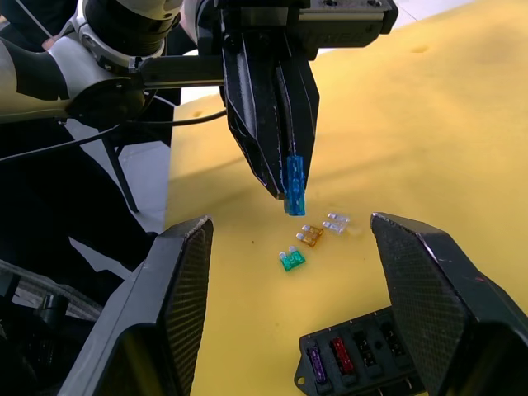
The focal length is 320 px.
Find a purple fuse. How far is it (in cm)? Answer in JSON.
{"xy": [314, 355], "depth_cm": 19.1}
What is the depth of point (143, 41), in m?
0.23
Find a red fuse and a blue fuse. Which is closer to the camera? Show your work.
Red fuse: pixel (338, 346), depth ≈ 19.0 cm
Blue fuse: pixel (294, 202), depth ≈ 9.9 cm
Compare the depths: 9.9 < 19.0
Closer to the camera: blue fuse
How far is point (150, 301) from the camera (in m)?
0.06
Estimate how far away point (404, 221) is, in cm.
8.8
